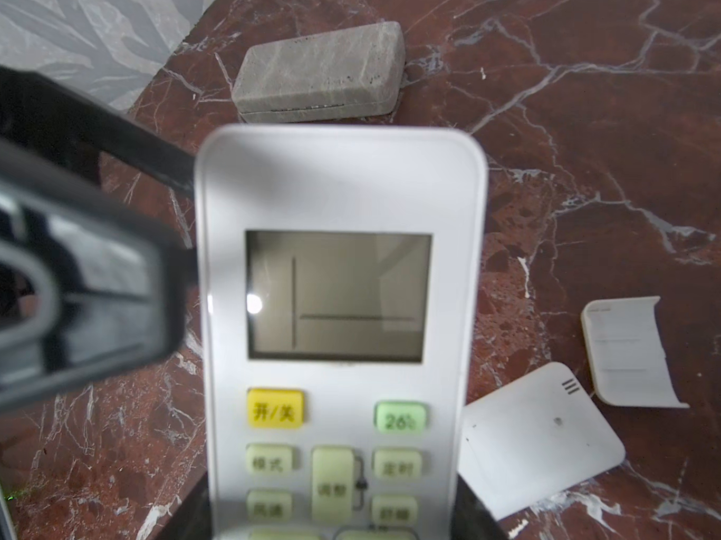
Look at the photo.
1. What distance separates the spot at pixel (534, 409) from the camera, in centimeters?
21
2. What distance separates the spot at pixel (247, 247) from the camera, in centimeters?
7
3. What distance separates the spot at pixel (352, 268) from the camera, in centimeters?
7
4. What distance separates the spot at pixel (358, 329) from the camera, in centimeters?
7
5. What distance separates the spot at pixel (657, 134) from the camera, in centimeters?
26
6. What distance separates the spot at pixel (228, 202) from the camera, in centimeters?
6
